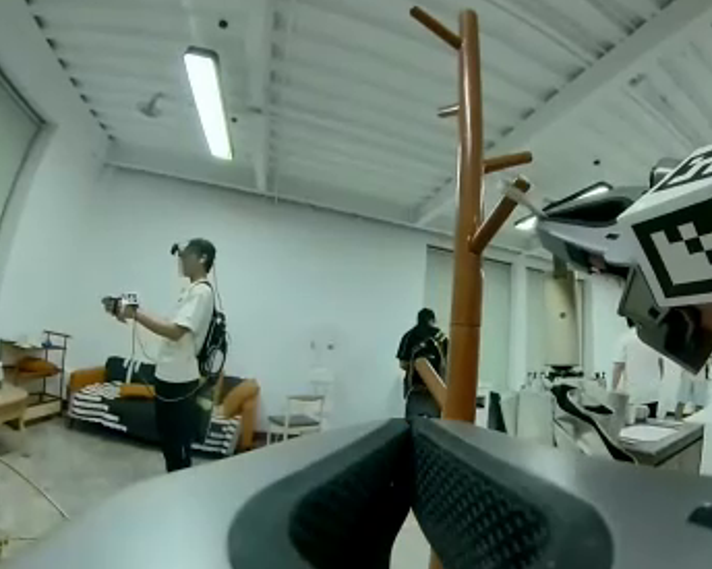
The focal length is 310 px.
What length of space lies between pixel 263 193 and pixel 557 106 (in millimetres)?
4115

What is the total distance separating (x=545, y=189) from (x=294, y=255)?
392.0cm

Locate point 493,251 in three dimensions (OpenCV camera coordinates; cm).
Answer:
(273.7, -65.8, 580.5)

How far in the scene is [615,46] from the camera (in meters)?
1.573

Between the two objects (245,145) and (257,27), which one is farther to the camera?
(245,145)

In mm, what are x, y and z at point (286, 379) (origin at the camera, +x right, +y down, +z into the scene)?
(-1045, 1408, 4594)

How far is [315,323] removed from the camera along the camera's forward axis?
4810mm

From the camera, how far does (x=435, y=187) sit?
4459 millimetres

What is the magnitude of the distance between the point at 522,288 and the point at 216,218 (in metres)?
5.701

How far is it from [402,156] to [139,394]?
15.266 ft

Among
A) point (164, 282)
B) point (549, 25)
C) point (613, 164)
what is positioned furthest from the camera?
point (164, 282)

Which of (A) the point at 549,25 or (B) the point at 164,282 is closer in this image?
(A) the point at 549,25

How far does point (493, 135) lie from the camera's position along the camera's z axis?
3.110 meters

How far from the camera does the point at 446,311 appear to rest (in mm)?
5417

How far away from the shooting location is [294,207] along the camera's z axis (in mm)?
5036

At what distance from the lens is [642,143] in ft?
8.119

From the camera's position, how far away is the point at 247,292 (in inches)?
184.20

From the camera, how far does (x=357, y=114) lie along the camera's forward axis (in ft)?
10.446

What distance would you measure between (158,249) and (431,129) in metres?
4.212

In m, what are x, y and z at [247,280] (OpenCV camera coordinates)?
(-1.644, -0.055, 4.711)

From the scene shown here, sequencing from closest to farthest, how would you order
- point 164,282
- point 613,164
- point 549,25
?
point 549,25, point 613,164, point 164,282

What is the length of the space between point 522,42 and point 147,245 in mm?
5322

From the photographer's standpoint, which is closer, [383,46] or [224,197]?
[383,46]
